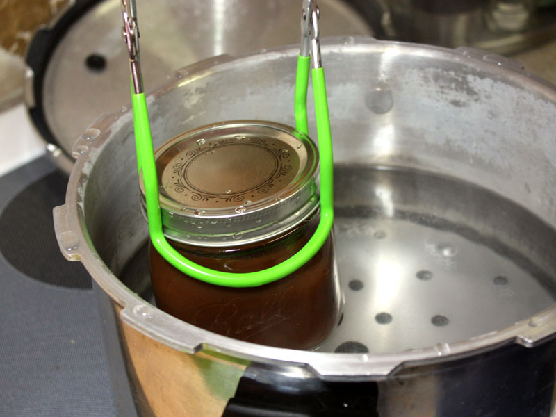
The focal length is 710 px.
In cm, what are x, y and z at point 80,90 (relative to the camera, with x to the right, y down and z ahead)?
(-22, -13, 78)

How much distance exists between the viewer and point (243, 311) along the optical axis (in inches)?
15.7

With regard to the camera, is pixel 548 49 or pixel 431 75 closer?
pixel 431 75

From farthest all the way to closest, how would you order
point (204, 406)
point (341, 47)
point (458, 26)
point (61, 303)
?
1. point (458, 26)
2. point (61, 303)
3. point (341, 47)
4. point (204, 406)

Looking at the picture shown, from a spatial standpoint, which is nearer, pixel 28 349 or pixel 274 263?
pixel 274 263

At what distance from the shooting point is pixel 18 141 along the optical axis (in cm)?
85

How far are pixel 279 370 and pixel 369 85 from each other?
0.30 m

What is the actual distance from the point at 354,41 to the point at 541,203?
186 millimetres

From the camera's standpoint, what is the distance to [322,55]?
537 mm

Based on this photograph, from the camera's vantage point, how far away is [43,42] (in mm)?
781

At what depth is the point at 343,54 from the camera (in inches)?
21.2

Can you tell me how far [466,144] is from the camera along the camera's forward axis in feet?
1.83

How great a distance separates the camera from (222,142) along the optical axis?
1.46 ft

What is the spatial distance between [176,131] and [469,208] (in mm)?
241

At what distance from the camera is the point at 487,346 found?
0.30 meters

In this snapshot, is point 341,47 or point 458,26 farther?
point 458,26

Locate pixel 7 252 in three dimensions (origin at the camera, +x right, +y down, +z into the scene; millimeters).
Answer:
(-267, 44, 703)

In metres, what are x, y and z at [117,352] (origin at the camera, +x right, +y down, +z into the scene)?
(-0.09, 0.08, 0.39)

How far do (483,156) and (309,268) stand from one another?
0.71 ft

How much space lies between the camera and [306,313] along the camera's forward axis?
420 mm

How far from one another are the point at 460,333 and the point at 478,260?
0.08 meters

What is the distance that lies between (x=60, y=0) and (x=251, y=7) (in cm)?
24

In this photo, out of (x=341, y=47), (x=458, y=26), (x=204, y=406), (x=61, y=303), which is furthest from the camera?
(x=458, y=26)
